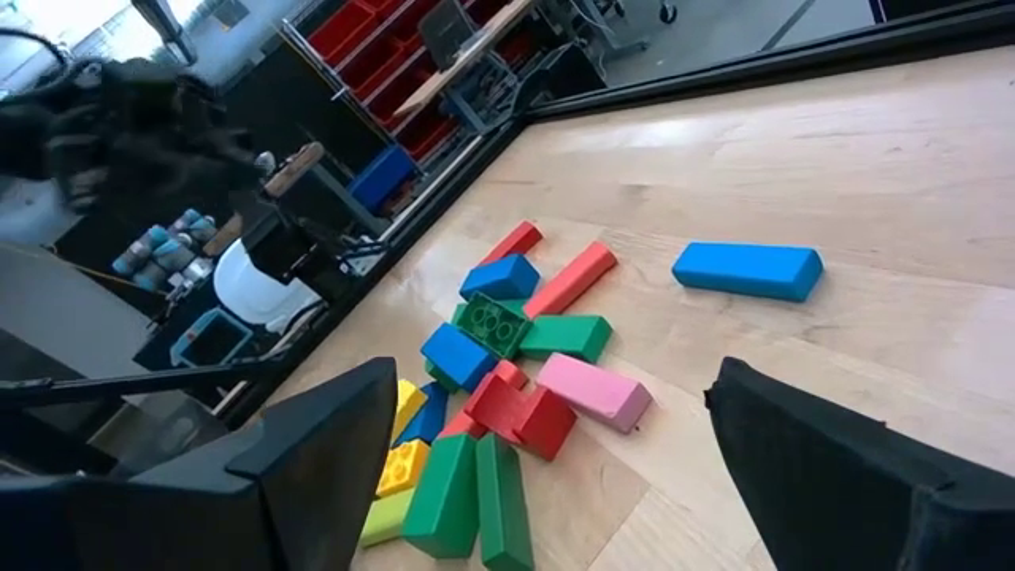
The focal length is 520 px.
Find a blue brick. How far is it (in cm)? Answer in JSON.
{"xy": [505, 278], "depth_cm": 40.5}
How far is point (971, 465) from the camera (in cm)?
6.5
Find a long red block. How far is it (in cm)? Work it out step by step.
Pixel: (587, 268)
Opposite edges: (532, 318), (608, 249)
Apparent size = sqrt((608 - 532)^2 + (318 - 249)^2) = 103 px
Real size: about 7.4 cm
Depth = focal length * real size / apparent size = 520 * 7.4 / 103 = 37.4 cm
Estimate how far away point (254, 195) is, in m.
0.66
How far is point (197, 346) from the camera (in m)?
2.45
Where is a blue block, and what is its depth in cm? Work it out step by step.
Pixel: (773, 272)
Opposite edges: (676, 263), (818, 276)
Apparent size = sqrt((818 - 676)^2 + (276 - 263)^2) = 143 px
Real size: about 7.4 cm
Depth = focal length * real size / apparent size = 520 * 7.4 / 143 = 26.9 cm
